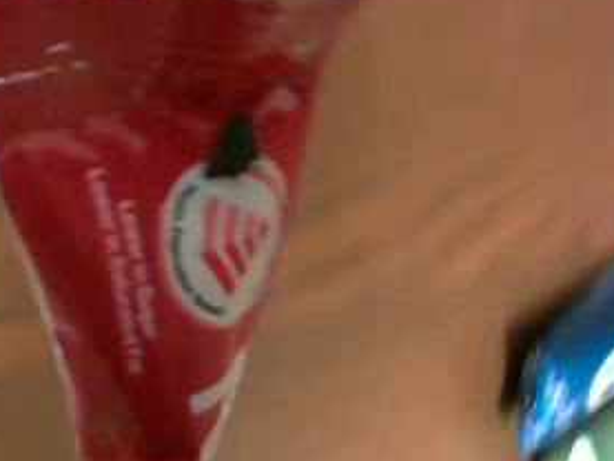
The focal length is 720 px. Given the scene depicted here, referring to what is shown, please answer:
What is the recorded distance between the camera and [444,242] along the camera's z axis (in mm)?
306

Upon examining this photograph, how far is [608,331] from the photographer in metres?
0.373

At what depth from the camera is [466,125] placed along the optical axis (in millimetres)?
295

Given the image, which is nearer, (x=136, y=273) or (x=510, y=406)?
(x=136, y=273)

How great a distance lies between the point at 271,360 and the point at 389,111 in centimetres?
9.4

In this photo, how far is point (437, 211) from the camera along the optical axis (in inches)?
11.73

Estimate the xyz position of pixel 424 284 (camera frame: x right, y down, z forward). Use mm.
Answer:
(45, 22, 305)

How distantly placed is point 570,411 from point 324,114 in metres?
0.216

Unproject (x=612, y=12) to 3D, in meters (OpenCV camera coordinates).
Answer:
(0.123, -0.090, 0.344)

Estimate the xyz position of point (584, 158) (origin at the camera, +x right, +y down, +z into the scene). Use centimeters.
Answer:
(12.1, -3.1, 36.4)

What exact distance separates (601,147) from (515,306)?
0.273 ft

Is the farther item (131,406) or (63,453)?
(63,453)

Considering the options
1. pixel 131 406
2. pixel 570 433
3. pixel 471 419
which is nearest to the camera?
pixel 131 406

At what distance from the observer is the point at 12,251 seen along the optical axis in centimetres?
17.2

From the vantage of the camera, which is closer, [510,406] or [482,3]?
[482,3]

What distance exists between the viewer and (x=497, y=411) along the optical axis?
15.00 inches

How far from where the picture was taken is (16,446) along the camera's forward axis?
18.8 cm

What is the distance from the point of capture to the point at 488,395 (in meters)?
0.371

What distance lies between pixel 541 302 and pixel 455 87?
0.142m

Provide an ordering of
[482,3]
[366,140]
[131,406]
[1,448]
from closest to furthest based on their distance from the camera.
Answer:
[131,406], [1,448], [366,140], [482,3]

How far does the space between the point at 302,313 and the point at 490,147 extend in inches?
4.23

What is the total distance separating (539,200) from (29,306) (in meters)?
0.242

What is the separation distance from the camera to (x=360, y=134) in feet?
0.834
